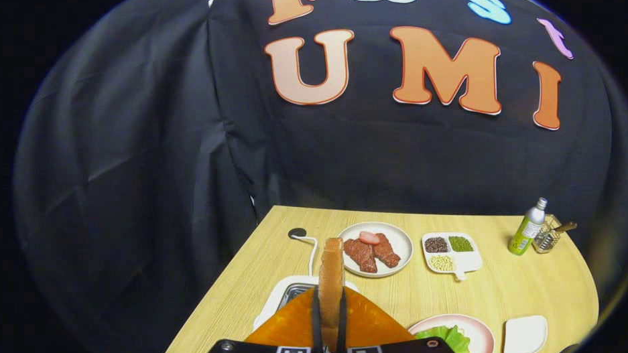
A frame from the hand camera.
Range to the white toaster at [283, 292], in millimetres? Somewhere near 249 mm.
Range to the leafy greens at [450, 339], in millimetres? Somewhere near 214 mm.
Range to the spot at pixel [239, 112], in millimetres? Somewhere near 806 mm.
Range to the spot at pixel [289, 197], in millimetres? Somewhere near 984 mm.
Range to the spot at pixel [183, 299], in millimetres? Somewhere near 635 mm.
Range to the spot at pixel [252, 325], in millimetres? Somewhere near 317 mm.
